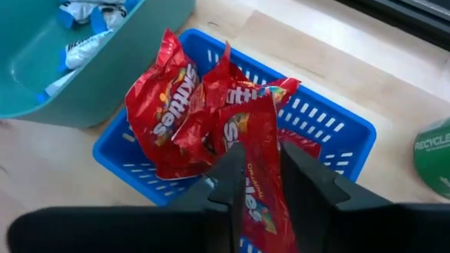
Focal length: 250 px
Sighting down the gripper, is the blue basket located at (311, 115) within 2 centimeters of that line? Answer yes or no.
No
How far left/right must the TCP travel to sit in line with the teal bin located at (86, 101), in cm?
Left 12.4 centimeters
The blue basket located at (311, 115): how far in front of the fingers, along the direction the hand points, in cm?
7.8 centimeters
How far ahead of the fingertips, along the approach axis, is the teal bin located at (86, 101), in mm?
73 millimeters
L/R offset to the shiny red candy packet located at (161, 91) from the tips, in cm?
Left 6.5 centimeters
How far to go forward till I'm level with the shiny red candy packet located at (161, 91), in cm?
6.2 centimeters
